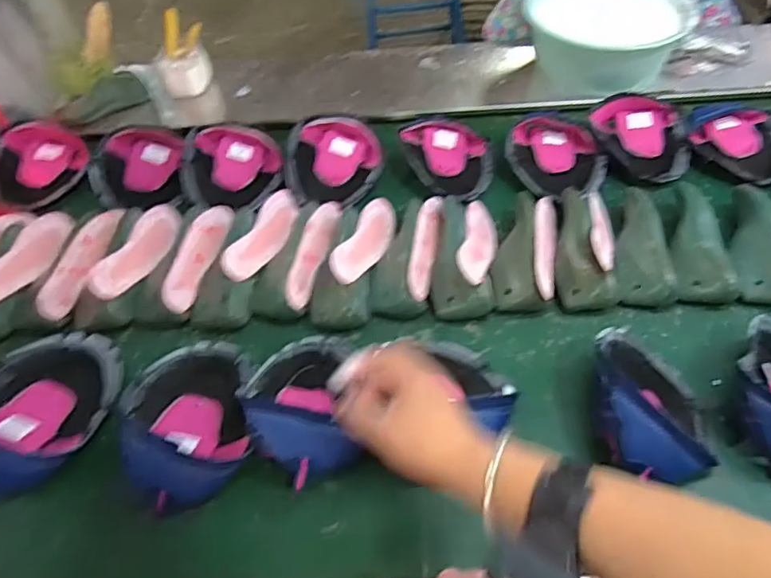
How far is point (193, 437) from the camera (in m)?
0.626
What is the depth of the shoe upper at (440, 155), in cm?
96.8
